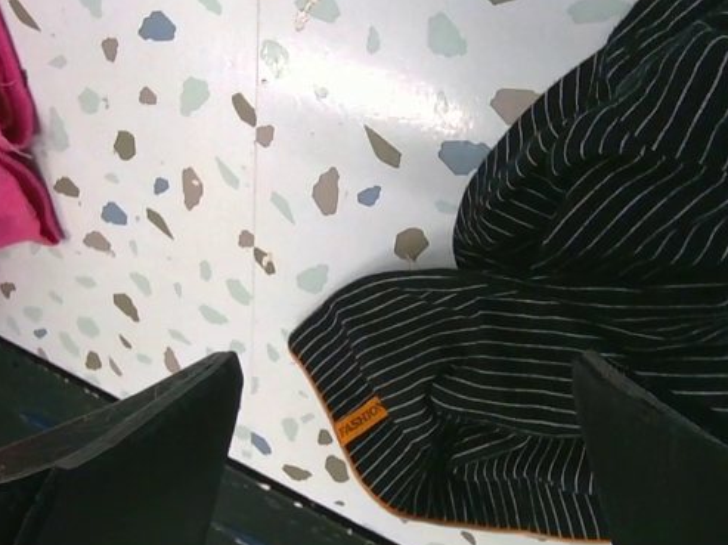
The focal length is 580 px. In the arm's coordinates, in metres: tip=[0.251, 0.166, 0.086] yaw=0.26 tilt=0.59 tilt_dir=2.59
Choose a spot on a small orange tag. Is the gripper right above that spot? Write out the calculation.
Small orange tag: pixel (356, 423)
Going straight down, the gripper lands at: (469, 282)
Offset right in the picture ≈ -0.045 m
Offset up in the picture ≈ -0.074 m
Picture right, in the arm's axes = (cos(yaw), sin(yaw)) = (cos(0.26), sin(0.26)) = (0.966, 0.257)
Picture up, in the arm's axes = (-sin(yaw), cos(yaw)) = (-0.257, 0.966)
Move = offset right × picture right + offset up × picture up = -0.045 × (0.966, 0.257) + (-0.074) × (-0.257, 0.966) = (-0.024, -0.083) m
New position = tip + move = (0.251, 0.166) + (-0.024, -0.083) = (0.227, 0.083) m
Distance to move = √((-0.024)² + (-0.083)²) = 0.086 m
Lined up (within 0.02 m)? 0.086 ≥ 0.02, so no
